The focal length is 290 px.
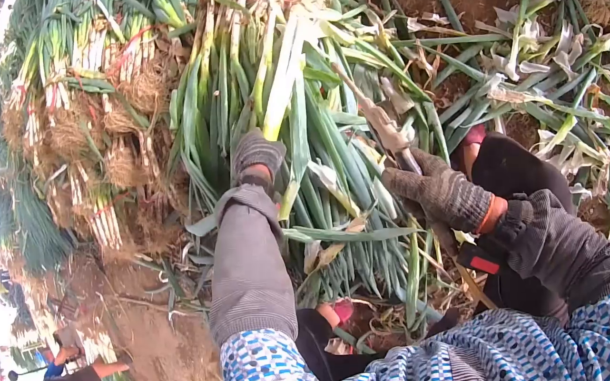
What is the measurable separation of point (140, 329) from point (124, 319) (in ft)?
0.506

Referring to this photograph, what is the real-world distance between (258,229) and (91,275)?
1.808 meters

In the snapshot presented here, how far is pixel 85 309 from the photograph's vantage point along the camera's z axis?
1506 mm

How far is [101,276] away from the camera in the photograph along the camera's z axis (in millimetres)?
1411

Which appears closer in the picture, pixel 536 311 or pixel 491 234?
pixel 491 234

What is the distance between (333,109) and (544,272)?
50.1 centimetres

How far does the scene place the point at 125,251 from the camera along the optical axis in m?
1.075

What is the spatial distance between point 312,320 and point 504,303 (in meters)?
0.478

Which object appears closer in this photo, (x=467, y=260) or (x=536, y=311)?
(x=467, y=260)

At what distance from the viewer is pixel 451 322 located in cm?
45.7

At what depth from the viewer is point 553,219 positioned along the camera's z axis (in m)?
0.241

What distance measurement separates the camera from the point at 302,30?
21.24 inches

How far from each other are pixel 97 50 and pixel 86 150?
0.372m

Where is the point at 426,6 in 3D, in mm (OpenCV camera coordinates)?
(368, -555, 699)

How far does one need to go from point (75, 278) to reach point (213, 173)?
1.807 meters

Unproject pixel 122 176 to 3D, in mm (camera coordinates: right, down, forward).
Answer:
(-637, -46, 875)

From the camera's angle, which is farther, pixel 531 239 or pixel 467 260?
pixel 467 260

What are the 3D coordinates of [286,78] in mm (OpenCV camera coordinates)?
(-36, -219, 545)

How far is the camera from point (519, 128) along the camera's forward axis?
63.3 centimetres

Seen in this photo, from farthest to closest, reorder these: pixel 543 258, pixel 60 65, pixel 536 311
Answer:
pixel 60 65, pixel 536 311, pixel 543 258

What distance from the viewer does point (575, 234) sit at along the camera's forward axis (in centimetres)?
21.9

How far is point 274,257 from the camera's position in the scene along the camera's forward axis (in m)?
0.382

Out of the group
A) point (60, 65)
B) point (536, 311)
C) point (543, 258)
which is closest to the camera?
point (543, 258)
